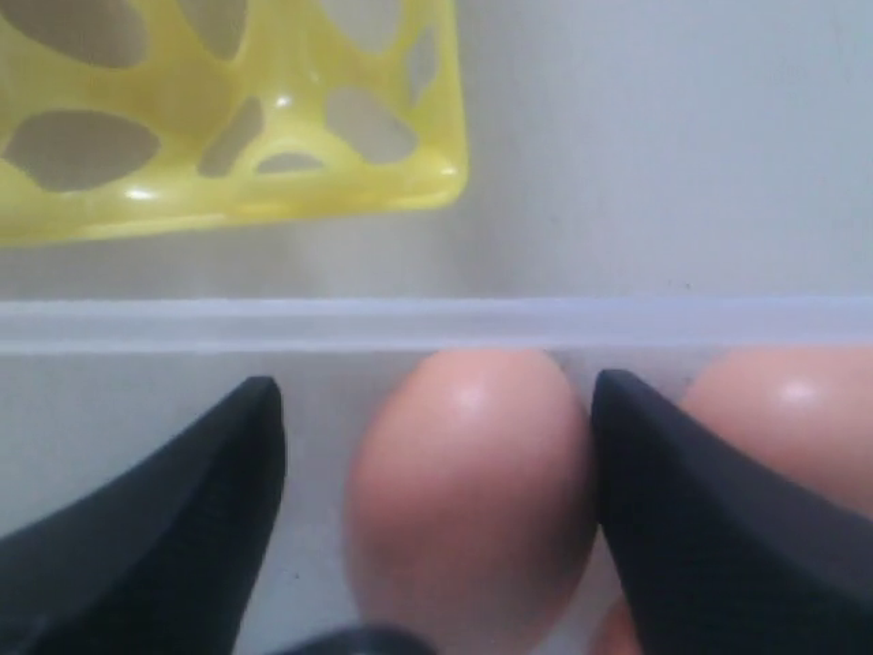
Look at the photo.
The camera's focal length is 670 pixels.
Select left or right: which side of the yellow tray seen at <156, 115> is the hand on in the photo?
(1) left (2) right
Answer: 2
From the camera's view, does the yellow tray seen at <156, 115> sit to the right or to the left of the brown egg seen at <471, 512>?
(1) right (2) left
Answer: 2
In the image, is the brown egg down or up with respect to the yellow tray seen at <156, 115>?
(1) up (2) down
Answer: 2
